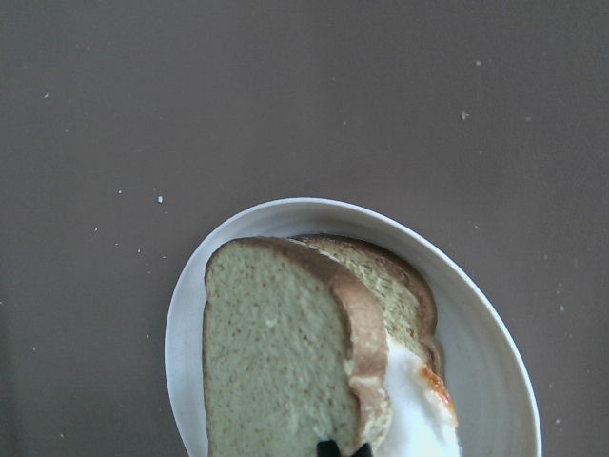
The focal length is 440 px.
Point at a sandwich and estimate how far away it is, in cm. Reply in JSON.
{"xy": [322, 349], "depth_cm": 12.5}
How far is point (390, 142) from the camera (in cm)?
21.1
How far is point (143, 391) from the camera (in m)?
0.326
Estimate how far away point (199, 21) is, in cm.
25.9
